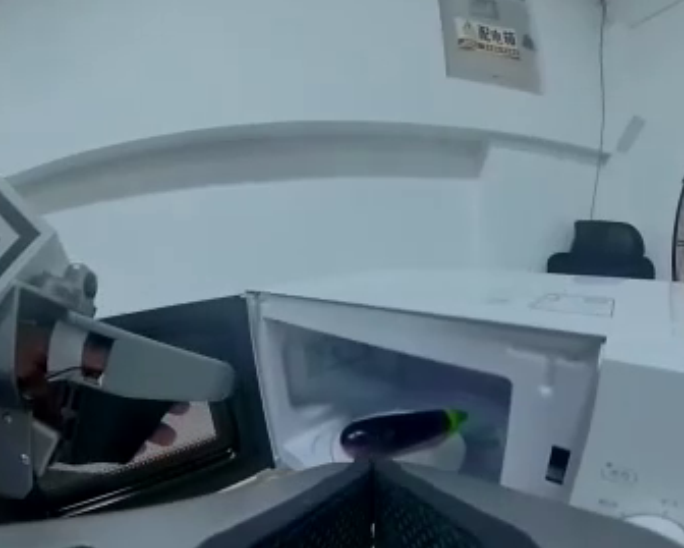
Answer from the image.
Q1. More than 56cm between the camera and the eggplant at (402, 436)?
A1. no

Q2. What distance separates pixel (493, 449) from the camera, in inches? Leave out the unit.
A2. 12.0

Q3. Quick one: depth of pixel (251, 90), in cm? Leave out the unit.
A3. 97.1

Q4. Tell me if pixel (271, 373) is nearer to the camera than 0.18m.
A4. no

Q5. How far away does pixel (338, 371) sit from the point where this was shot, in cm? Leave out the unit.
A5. 47.1

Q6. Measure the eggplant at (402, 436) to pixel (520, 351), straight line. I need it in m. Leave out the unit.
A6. 0.227

